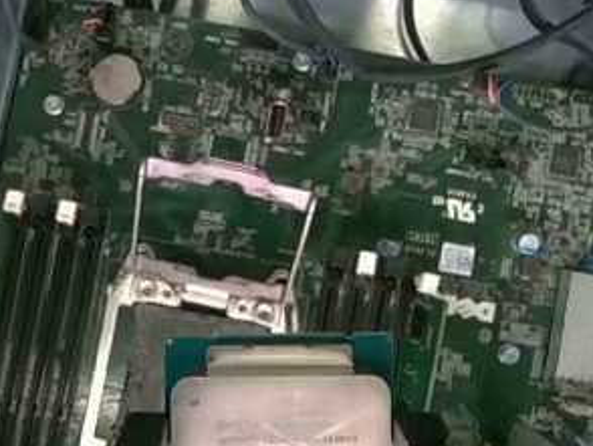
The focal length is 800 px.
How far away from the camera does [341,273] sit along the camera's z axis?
1.028 feet

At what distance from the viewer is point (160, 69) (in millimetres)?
314

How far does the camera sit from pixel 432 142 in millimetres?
321

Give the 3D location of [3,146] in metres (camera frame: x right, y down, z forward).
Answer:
(-0.117, -0.030, 0.310)

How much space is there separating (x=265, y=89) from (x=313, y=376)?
17.6cm

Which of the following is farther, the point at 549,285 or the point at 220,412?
the point at 549,285

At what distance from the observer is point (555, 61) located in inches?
13.12

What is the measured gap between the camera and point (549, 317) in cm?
32.6

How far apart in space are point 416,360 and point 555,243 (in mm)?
72

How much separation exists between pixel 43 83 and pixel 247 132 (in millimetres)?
84

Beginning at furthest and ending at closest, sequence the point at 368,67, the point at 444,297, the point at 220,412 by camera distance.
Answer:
the point at 444,297
the point at 368,67
the point at 220,412

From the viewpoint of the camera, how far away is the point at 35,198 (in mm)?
295

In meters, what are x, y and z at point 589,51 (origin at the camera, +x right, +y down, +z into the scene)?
(0.114, -0.067, 0.315)

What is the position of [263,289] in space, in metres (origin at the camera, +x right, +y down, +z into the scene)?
(-0.013, 0.025, 0.308)

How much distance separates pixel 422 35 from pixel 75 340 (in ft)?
0.613

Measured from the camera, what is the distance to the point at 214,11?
12.88 inches

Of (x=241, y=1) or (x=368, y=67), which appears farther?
(x=241, y=1)

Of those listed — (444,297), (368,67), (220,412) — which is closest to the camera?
(220,412)

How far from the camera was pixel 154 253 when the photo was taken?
31.6 centimetres

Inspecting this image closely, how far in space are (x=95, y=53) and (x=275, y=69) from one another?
0.237 ft

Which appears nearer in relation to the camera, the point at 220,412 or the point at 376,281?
the point at 220,412

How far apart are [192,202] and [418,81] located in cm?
10.0

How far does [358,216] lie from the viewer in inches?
12.62
